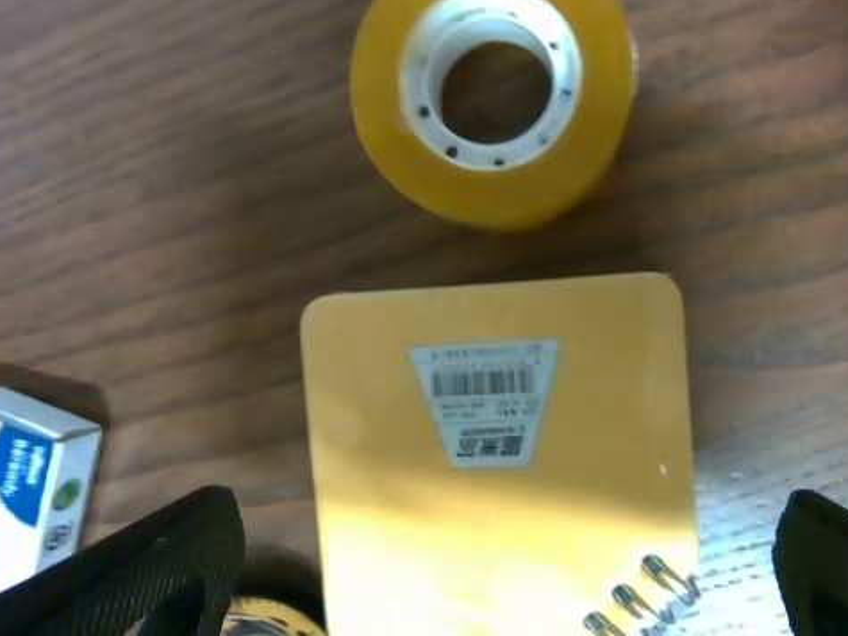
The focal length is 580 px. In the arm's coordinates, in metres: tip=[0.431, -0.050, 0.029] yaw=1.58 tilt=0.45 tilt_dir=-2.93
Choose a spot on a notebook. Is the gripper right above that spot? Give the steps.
Notebook: pixel (497, 438)
Spot straight below the gripper: (509, 479)
Offset right in the picture ≈ -0.002 m
Offset up in the picture ≈ 0.009 m
Picture right, in the arm's axes = (cos(yaw), sin(yaw)) = (cos(1.58), sin(1.58)) = (-0.009, 1.000)
Picture up, in the arm's axes = (-sin(yaw), cos(yaw)) = (-1.000, -0.009)
Move = offset right * picture right + offset up * picture up = -0.002 * (-0.009, 1.000) + 0.009 * (-1.000, -0.009) = (-0.009, -0.002) m
New position = tip + move = (0.431, -0.050) + (-0.009, -0.002) = (0.422, -0.052) m
Length of the move = sqrt((-0.009)^2 + (-0.002)^2) = 0.009 m
Lined up (within 0.02 m)? 0.009 < 0.02, so yes
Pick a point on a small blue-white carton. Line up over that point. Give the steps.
Small blue-white carton: pixel (11, 476)
Spot straight below the gripper: (509, 479)
Offset right in the picture ≈ -0.110 m
Offset up in the picture ≈ -0.003 m
Picture right, in the arm's axes = (cos(yaw), sin(yaw)) = (cos(1.58), sin(1.58)) = (-0.009, 1.000)
Picture up, in the arm's axes = (-sin(yaw), cos(yaw)) = (-1.000, -0.009)
Move = offset right * picture right + offset up * picture up = -0.110 * (-0.009, 1.000) + (-0.003) * (-1.000, -0.009) = (0.004, -0.110) m
New position = tip + move = (0.431, -0.050) + (0.004, -0.110) = (0.435, -0.160) m
Length of the move = sqrt(0.004^2 + (-0.110)^2) = 0.110 m
Already lined up (within 0.02 m)? 0.110 >= 0.02, so no
